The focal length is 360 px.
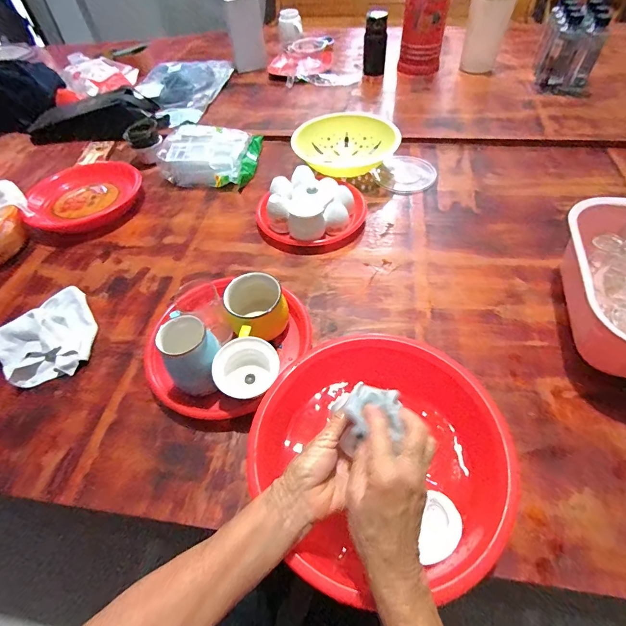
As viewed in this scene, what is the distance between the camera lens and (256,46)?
121.4 centimetres

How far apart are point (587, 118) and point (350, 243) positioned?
0.769 meters

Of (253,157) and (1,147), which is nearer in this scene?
(253,157)

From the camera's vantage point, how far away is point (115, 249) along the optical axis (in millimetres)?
748

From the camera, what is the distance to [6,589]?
92.9 cm

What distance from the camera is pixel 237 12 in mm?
1142

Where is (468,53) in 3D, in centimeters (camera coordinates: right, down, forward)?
(48.3, -80.6, 111.1)

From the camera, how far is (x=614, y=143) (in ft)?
2.833

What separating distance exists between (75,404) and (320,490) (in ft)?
1.396

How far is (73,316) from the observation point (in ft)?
2.040

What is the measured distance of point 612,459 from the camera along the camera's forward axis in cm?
44.5

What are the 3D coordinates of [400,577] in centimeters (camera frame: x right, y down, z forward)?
(6.5, 19.7, 26.7)

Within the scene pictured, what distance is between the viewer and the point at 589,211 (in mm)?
561

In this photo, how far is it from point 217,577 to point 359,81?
4.216ft

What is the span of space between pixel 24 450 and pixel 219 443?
0.922ft

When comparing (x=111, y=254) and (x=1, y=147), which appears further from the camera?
(x=1, y=147)

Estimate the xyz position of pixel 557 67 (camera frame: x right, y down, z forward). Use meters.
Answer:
(0.644, -0.647, 0.942)

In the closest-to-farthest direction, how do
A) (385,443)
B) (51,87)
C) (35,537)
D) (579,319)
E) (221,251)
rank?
1. (385,443)
2. (579,319)
3. (221,251)
4. (35,537)
5. (51,87)

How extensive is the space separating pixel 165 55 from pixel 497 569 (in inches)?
69.00

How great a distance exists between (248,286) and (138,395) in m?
0.237

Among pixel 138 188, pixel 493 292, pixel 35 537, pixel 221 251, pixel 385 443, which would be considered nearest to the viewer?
pixel 385 443

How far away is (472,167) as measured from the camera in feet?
2.724
